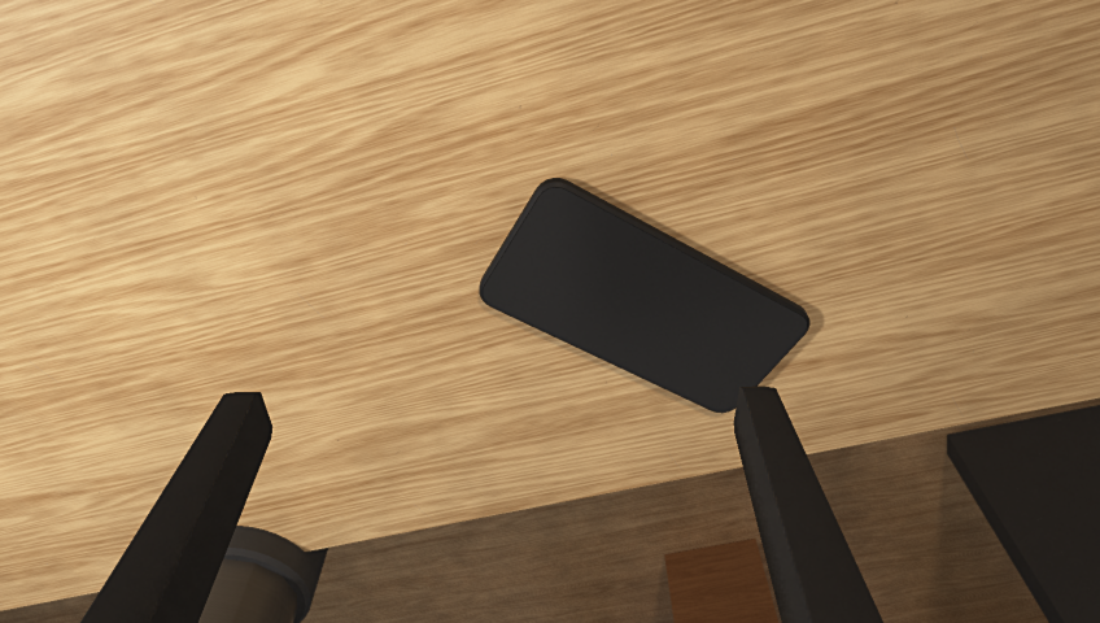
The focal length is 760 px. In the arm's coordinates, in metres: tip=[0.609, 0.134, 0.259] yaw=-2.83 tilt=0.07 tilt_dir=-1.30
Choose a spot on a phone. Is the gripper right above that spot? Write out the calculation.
Phone: at (638, 297)
Spot straight below the gripper: (533, 40)
Offset right in the picture ≈ 0.049 m
Offset up in the picture ≈ -0.123 m
Picture right, in the arm's axes = (cos(yaw), sin(yaw)) = (cos(-2.83), sin(-2.83)) = (-0.952, -0.307)
Picture up, in the arm's axes = (-sin(yaw), cos(yaw)) = (0.307, -0.952)
Move = offset right × picture right + offset up × picture up = 0.049 × (-0.952, -0.307) + (-0.123) × (0.307, -0.952) = (-0.084, 0.102) m
Target = tip + move = (0.609, 0.134) + (-0.084, 0.102) = (0.525, 0.236) m
Length of the move = √((-0.084)² + 0.102²) = 0.132 m
Lined up (within 0.02 m)? 0.132 ≥ 0.02, so no
